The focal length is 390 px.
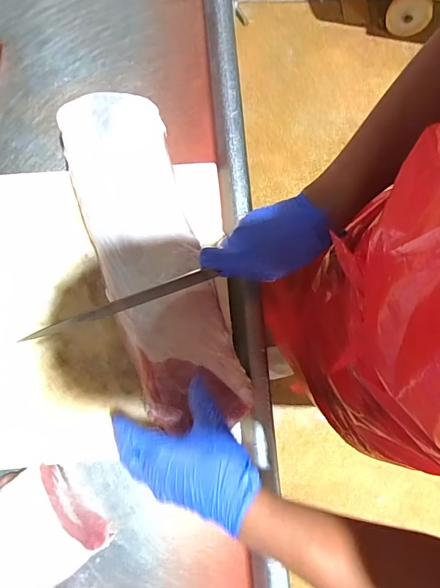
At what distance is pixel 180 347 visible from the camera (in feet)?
1.44

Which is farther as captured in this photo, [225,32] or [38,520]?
[225,32]

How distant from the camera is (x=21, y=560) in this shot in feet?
1.43

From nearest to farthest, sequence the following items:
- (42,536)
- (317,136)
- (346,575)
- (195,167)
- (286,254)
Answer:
(346,575)
(286,254)
(42,536)
(195,167)
(317,136)

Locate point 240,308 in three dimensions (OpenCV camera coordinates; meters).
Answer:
(0.028, 0.020, 0.524)

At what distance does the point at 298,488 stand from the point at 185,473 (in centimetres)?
109.9

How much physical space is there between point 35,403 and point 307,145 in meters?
1.40

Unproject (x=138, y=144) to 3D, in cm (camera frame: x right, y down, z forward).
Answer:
(-10.6, -19.2, 50.4)

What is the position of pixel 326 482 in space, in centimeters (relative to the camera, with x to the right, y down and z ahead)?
(35.3, 62.5, 129.3)

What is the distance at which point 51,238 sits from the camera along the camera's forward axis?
21.37 inches

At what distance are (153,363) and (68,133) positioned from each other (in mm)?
320

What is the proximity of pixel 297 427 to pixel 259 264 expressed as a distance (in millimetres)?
1059

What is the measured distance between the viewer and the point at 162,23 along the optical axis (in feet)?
2.02

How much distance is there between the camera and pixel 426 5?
146.3 cm

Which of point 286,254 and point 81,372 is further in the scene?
point 81,372

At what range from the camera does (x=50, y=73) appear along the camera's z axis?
59.6 cm

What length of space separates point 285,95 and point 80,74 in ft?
3.70

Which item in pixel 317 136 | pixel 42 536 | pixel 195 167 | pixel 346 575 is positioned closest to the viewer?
pixel 346 575

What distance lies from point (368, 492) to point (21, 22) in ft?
4.89

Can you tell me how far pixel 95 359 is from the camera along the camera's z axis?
1.621ft

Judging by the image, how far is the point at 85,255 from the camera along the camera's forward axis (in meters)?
0.52

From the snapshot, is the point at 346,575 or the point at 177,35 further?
the point at 177,35

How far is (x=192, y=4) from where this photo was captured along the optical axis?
24.16 inches
